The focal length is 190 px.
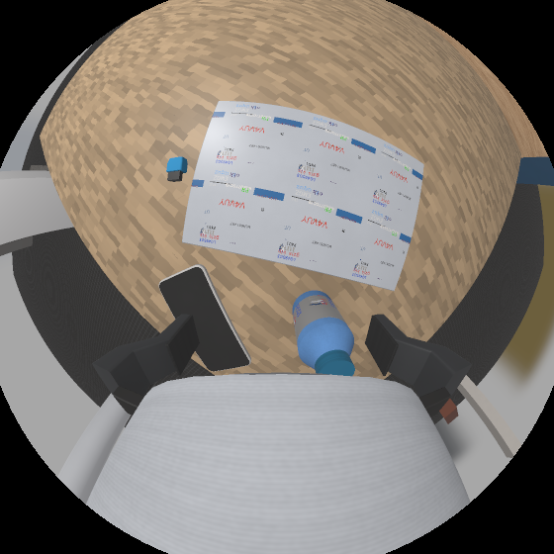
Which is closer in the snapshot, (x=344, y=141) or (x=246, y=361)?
(x=344, y=141)

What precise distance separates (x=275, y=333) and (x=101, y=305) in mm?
1628

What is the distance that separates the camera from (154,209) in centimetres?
18.8

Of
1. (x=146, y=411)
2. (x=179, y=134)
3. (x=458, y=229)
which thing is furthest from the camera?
(x=458, y=229)

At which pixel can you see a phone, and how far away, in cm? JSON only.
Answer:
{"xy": [208, 316], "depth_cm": 22.2}

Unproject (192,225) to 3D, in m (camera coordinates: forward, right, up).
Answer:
(0.152, -0.077, 0.047)

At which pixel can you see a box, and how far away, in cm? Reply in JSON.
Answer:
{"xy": [304, 193], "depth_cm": 14.4}

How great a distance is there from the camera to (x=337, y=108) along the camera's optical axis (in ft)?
0.494

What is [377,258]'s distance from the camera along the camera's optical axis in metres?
0.160

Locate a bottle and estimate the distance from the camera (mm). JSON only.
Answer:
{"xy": [323, 334], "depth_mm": 141}

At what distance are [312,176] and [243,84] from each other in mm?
173

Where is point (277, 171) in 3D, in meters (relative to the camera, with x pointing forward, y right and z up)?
(0.139, 0.000, 0.089)

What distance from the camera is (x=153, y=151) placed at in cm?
16.4

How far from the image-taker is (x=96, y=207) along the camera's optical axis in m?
0.180

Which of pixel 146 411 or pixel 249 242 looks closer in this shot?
pixel 146 411

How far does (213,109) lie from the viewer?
0.151 m

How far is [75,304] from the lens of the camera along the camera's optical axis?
3.356 ft

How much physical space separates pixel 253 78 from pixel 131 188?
0.219m

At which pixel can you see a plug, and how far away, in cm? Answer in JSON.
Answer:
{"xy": [176, 168], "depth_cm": 16.0}

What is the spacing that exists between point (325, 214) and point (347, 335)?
0.345 ft

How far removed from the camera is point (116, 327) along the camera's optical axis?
1.067 metres
